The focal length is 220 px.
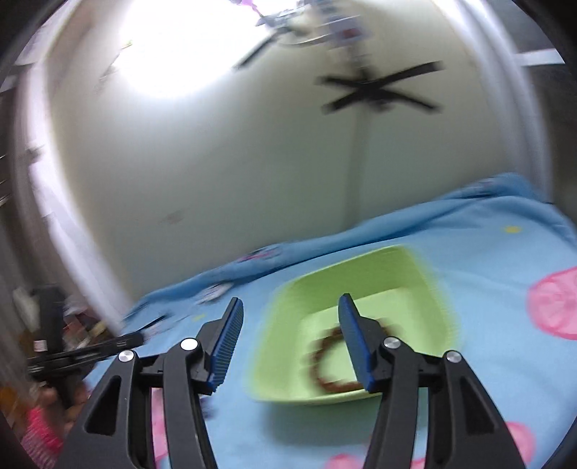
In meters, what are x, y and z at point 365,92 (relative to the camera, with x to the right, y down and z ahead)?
(0.119, -0.248, 0.277)

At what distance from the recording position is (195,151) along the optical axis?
1.278 feet

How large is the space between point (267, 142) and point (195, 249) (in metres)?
0.312

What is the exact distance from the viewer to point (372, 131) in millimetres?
313

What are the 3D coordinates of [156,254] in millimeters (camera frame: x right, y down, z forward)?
(-389, 23, 558)

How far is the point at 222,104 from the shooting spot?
33.5cm

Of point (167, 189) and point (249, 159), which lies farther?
point (167, 189)

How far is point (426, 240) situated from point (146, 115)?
61.5 cm

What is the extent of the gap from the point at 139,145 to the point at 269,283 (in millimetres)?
452

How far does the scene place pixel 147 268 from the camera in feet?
1.970

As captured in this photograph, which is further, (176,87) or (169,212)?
(169,212)

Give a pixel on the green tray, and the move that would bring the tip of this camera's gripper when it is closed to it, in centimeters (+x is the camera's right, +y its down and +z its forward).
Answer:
(284, 360), offset (-0.8, 8.2, 8.1)

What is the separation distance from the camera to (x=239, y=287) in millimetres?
463

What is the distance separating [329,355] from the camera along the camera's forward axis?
8.03 inches

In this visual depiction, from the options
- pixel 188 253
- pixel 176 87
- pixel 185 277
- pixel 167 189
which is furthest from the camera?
pixel 185 277

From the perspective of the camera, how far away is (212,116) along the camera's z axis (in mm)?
349

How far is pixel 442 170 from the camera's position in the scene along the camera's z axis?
12.19 inches

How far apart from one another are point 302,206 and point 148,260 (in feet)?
1.648
